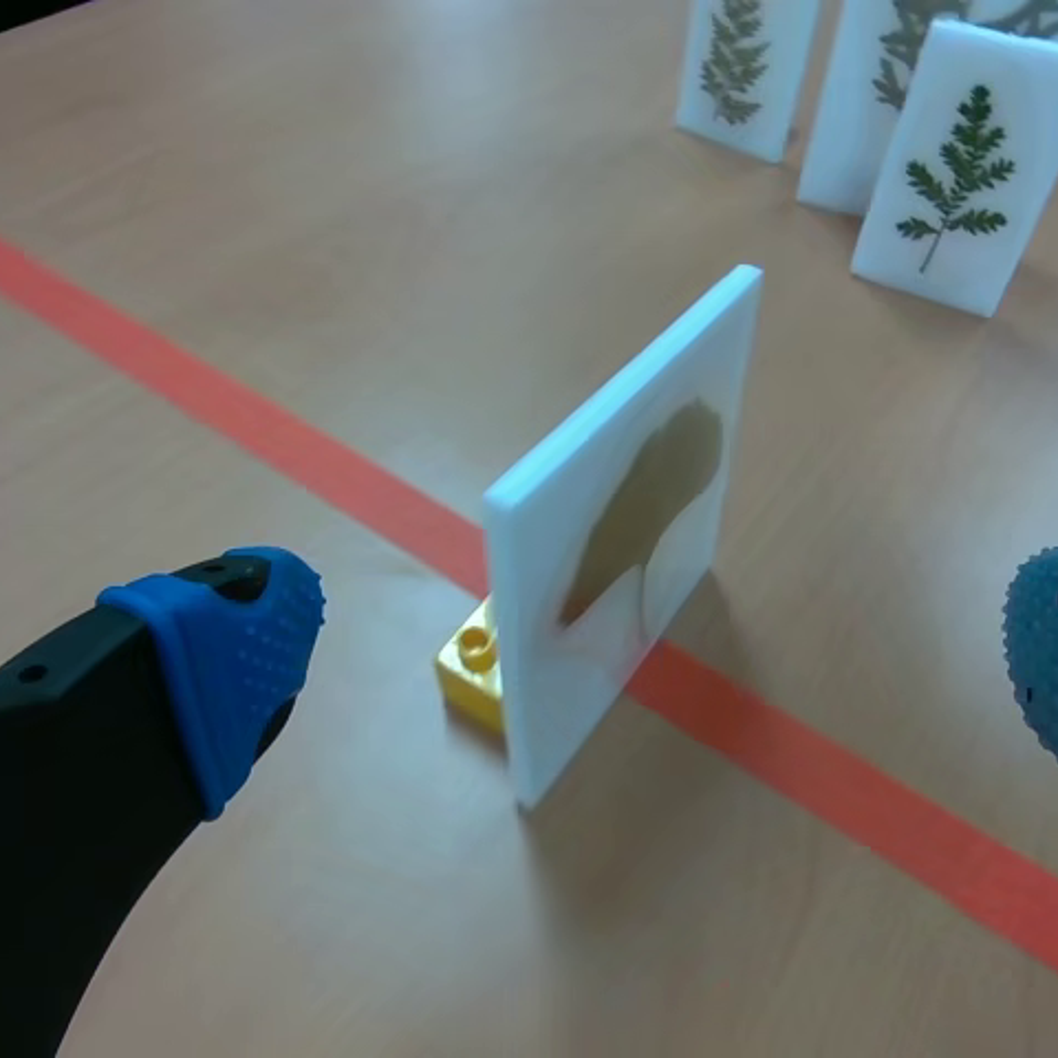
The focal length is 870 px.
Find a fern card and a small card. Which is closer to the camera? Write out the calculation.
Fern card: at (748, 45), depth ~ 36.6 cm
Small card: at (997, 109), depth ~ 27.6 cm
Depths: 27.6 < 36.6
Closer: small card
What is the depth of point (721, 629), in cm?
23.7
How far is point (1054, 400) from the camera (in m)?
0.30
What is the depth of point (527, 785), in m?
0.20
